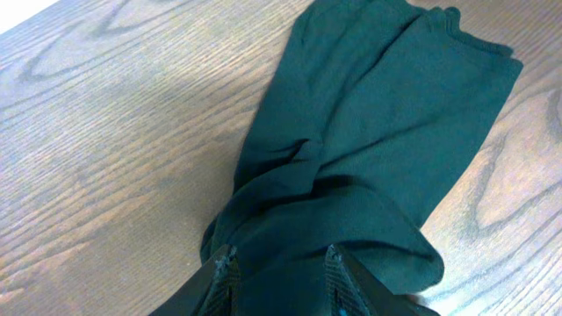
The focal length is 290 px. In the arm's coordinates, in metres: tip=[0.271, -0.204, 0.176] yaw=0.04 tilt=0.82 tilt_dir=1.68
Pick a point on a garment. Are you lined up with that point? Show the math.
Garment: pixel (391, 86)
Where the gripper would land, going straight down: (294, 262)
Offset right in the picture: about 0.106 m
Offset up in the picture: about 0.184 m
Picture right, in the arm's axes = (cos(yaw), sin(yaw)) = (cos(0.04), sin(0.04)) = (0.999, 0.040)
Picture up, in the arm's axes = (-sin(yaw), cos(yaw)) = (-0.040, 0.999)
Move = offset right * picture right + offset up * picture up = 0.106 * (0.999, 0.040) + 0.184 * (-0.040, 0.999) = (0.099, 0.188) m
New position = tip + move = (0.271, -0.204) + (0.099, 0.188) = (0.370, -0.016) m
Distance to move = sqrt(0.099^2 + 0.188^2) = 0.212 m
Lined up (within 0.02 m)? 0.212 >= 0.02, so no
